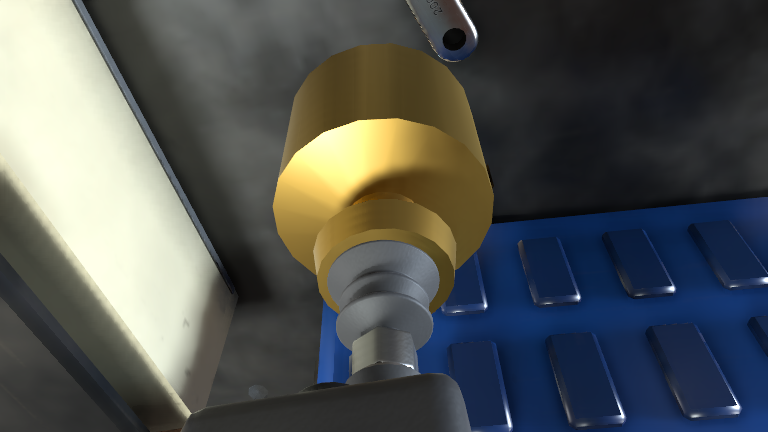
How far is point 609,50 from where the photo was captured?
31.1 cm

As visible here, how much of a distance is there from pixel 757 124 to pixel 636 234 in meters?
0.092

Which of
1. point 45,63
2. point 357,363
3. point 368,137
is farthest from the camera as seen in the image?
point 45,63

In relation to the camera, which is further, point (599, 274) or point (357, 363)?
point (599, 274)

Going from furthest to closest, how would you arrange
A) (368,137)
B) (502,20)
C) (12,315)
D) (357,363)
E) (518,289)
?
1. (518,289)
2. (502,20)
3. (12,315)
4. (368,137)
5. (357,363)

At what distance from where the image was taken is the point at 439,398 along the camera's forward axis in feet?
0.204

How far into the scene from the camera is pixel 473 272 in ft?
1.090

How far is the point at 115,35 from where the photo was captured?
0.987 feet

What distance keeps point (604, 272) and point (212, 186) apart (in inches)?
8.95

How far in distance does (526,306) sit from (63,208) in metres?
0.221

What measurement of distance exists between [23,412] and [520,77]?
0.287 meters

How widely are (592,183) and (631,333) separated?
10.3 cm

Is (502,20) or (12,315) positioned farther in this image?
(502,20)

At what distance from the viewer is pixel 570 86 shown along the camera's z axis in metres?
0.324

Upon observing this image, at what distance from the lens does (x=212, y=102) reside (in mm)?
325

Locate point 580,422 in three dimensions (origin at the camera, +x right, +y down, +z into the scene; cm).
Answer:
(8.3, 8.8, 25.8)

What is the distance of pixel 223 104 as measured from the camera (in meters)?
0.326

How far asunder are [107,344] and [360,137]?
0.685 feet

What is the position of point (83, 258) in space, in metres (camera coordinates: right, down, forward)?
(-0.126, 0.018, 0.256)

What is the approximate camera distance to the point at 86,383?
0.262 meters

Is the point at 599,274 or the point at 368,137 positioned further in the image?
the point at 599,274

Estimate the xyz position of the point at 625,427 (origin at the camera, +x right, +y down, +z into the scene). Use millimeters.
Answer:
(102, 90, 258)

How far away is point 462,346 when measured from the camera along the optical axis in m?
0.294
